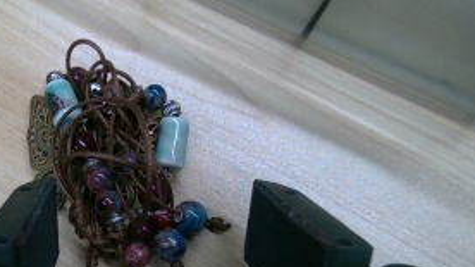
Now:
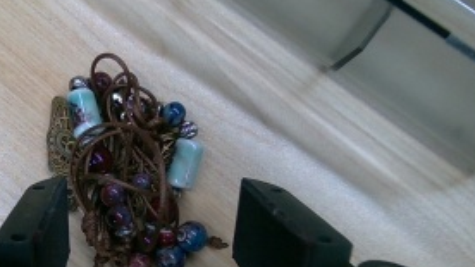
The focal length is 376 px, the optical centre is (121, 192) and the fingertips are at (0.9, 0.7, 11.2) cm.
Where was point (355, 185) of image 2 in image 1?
[352, 148]
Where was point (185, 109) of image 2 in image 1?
[164, 90]
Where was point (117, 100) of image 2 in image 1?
[96, 90]
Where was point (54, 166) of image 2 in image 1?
[36, 163]
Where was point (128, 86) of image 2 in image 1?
[104, 71]
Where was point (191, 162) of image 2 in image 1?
[177, 137]
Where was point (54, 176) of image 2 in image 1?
[39, 176]
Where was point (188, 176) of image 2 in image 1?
[176, 152]
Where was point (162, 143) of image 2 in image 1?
[146, 123]
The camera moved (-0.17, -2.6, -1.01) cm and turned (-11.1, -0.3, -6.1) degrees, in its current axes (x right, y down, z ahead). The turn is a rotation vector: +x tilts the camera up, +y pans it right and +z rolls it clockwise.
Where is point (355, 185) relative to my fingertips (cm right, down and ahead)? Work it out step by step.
In image 1: (352, 148)
Lens distortion: small
With the camera's turn undone = (352, 148) rotated by (11.1, 0.3, 6.1) degrees = (371, 98)
Shift in y = 98 − 185 = -87 px
Pixels from centre = 98 − 192 = -94 px
Depth = (focal length × move down − pixels from centre × move ahead) ÷ shift = (376 × (-2.6) − (-94) × (-1.01)) ÷ (-87) = (-977.6 − 94.94) ÷ (-87) = -1072.54 ÷ (-87) = 12.3 cm
Right of the camera = (x − centre x) × depth ÷ focal length = (355 − 121) × 12.3 ÷ 376 = 7.7 cm
Down from the camera = (y − centre y) × depth ÷ focal length = (185 − 192) × 12.3 ÷ 376 = -0.2 cm
Offset = (right, down, depth) − fingertips = (7.7, -0.2, 12.3) − (0.9, 0.7, 11.2) = (6.8, -0.9, 1.1) cm
Would closing now pinch that exact spot? no
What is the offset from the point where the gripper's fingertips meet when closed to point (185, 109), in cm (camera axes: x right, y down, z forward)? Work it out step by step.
In image 1: (164, 90)
Lens distortion: small
With the camera's turn undone = (164, 90) rotated by (11.1, 0.3, 6.1) degrees = (185, 12)
Shift in y = 12 − 109 = -97 px
Pixels from centre = 12 − 192 = -180 px
Depth = (focal length × move down − pixels from centre × move ahead) ÷ shift = (376 × (-2.6) − (-180) × (-1.01)) ÷ (-97) = (-977.6 − 181.8) ÷ (-97) = -1159.4 ÷ (-97) = 12.0 cm
Right of the camera = (x − centre x) × depth ÷ focal length = (185 − 121) × 12.0 ÷ 376 = 2.0 cm
Down from the camera = (y − centre y) × depth ÷ focal length = (109 − 192) × 12.0 ÷ 376 = -2.6 cm
Offset = (right, down, depth) − fingertips = (2.0, -2.6, 12.0) − (0.9, 0.7, 11.2) = (1.1, -3.3, 0.8) cm
Would closing now pinch that exact spot? no
